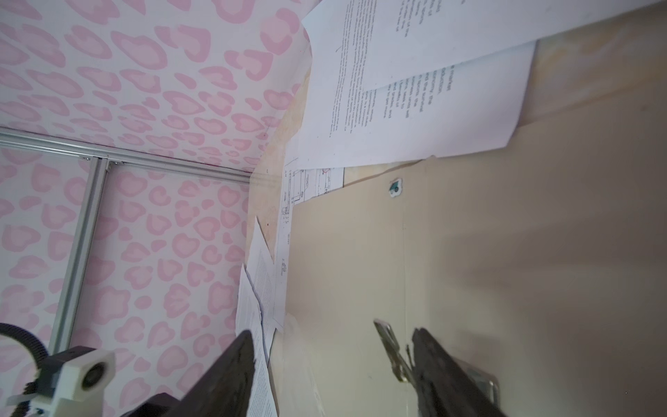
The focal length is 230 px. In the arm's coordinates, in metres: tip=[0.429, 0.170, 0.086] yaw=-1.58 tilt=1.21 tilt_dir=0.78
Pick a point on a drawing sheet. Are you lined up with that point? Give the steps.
Drawing sheet: pixel (448, 112)
Spot straight below the gripper: (447, 323)
Error right in the image ≈ 0.018 m
Error up in the image ≈ 0.113 m
Image right, in the arm's axes = (cos(yaw), sin(yaw)) = (cos(-1.58), sin(-1.58)) = (-0.009, -1.000)
Image up, in the arm's axes = (-sin(yaw), cos(yaw)) = (1.000, -0.009)
Move = error right × image right + error up × image up = 0.018 × (-0.009, -1.000) + 0.113 × (1.000, -0.009) = (0.113, -0.019) m
Goal = tip + move = (0.429, 0.170) + (0.113, -0.019) = (0.542, 0.151) m
Length of the move = √(0.113² + (-0.019)²) = 0.115 m
Lined up (within 0.02 m)? 0.115 ≥ 0.02, so no
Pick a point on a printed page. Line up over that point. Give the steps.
Printed page: pixel (306, 184)
Spot straight below the gripper: (447, 323)
Error right in the image ≈ -0.198 m
Error up in the image ≈ 0.139 m
Image right, in the arm's axes = (cos(yaw), sin(yaw)) = (cos(-1.58), sin(-1.58)) = (-0.009, -1.000)
Image up, in the arm's axes = (-sin(yaw), cos(yaw)) = (1.000, -0.009)
Move = error right × image right + error up × image up = -0.198 × (-0.009, -1.000) + 0.139 × (1.000, -0.009) = (0.141, 0.197) m
Goal = tip + move = (0.429, 0.170) + (0.141, 0.197) = (0.570, 0.367) m
Length of the move = √(0.141² + 0.197²) = 0.242 m
Lined up before moving (within 0.02 m)? 0.242 ≥ 0.02, so no
